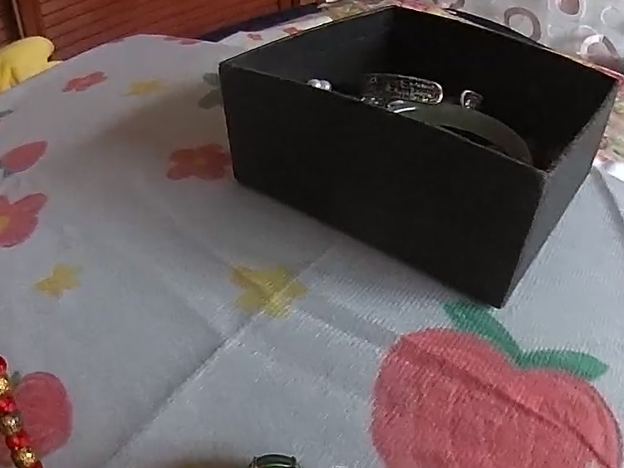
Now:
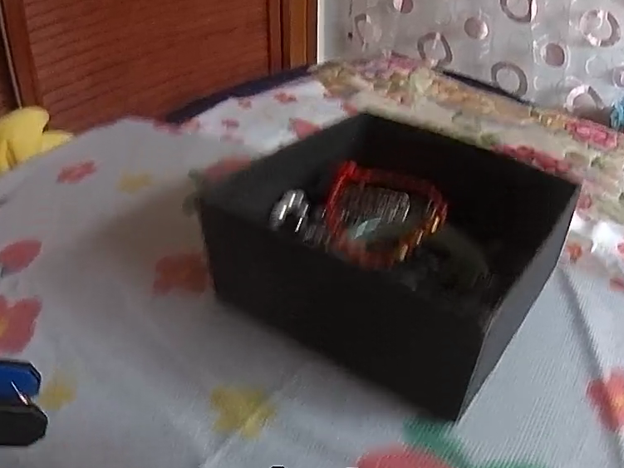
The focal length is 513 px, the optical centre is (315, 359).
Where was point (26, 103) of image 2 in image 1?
[29, 35]
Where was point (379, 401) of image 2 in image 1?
[418, 281]
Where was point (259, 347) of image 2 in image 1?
[284, 227]
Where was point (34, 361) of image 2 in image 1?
[36, 252]
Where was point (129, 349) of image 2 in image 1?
[140, 233]
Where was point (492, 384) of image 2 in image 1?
[536, 272]
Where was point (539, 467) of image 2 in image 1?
[592, 358]
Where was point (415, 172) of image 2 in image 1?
[447, 64]
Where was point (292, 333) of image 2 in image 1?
[321, 212]
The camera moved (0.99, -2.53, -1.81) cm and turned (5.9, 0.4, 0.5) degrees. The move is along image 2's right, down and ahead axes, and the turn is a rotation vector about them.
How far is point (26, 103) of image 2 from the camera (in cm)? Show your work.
Match in image 1: (29, 35)
Lens distortion: too large to triangulate
Depth: about 71.2 cm
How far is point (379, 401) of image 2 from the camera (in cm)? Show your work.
Match in image 1: (418, 281)
Lens distortion: small
With the camera's turn undone = (418, 281) rotated by (-5.9, -0.4, -0.5) degrees = (413, 334)
Disparity in y = 334 - 401 = -67 px
Pixels from centre = 334 - 359 = -25 px
Depth = (focal length * move down - pixels from centre * move ahead) / disparity = (513 * (-2.53) - (-25) * (-1.81)) / (-67) = (-1297.89 - 45.25) / (-67) = -1343.14 / (-67) = 20.0 cm
